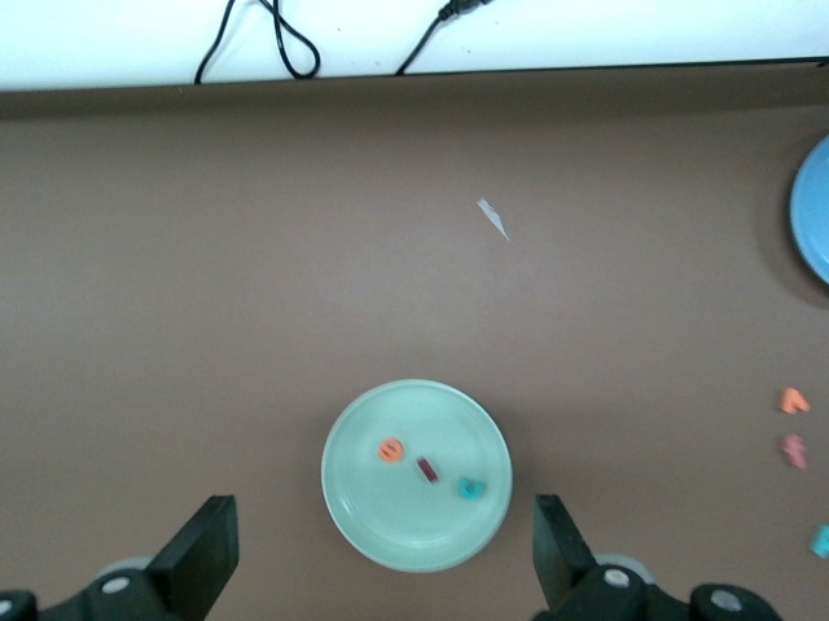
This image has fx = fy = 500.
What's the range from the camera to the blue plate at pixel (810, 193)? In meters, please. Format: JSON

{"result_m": 0.515}

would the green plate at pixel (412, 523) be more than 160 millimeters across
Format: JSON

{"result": true}

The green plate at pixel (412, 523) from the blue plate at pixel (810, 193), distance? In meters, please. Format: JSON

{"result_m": 0.541}

